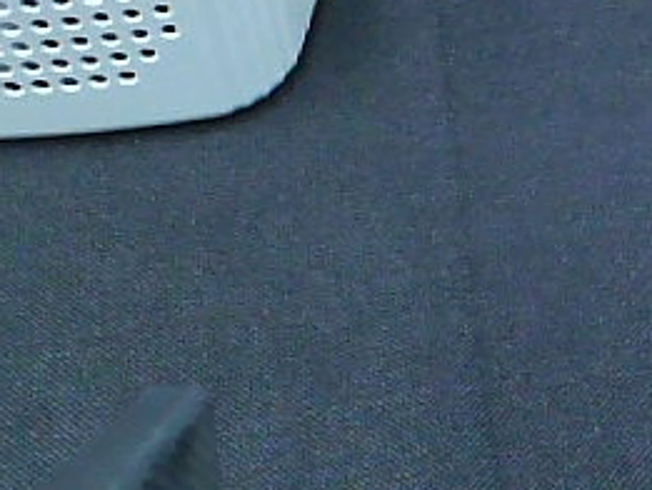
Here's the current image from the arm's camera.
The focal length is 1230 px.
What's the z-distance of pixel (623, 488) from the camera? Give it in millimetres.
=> Somewhere near 369 millimetres.
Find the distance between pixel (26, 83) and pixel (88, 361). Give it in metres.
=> Just about 0.107 metres.
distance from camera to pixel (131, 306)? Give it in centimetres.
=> 44.1 centimetres.
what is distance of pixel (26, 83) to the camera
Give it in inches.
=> I'd estimate 18.3 inches.
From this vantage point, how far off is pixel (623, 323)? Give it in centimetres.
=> 40.2 centimetres from the camera.
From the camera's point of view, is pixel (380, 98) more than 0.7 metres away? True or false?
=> False
